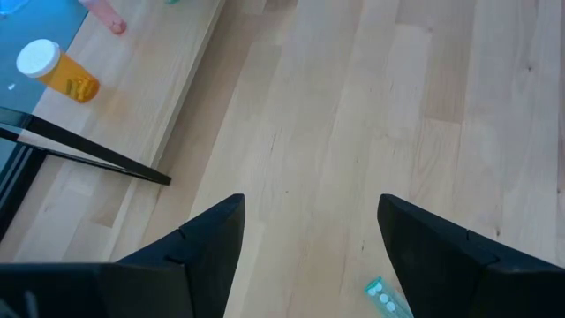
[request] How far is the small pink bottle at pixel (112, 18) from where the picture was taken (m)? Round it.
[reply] roughly 0.37 m
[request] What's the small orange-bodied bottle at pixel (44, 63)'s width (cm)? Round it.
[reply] roughly 4 cm
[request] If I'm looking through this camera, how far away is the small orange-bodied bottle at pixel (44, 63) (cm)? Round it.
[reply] roughly 30 cm
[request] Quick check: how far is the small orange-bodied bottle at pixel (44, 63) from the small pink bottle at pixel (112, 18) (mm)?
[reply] roughly 114 mm
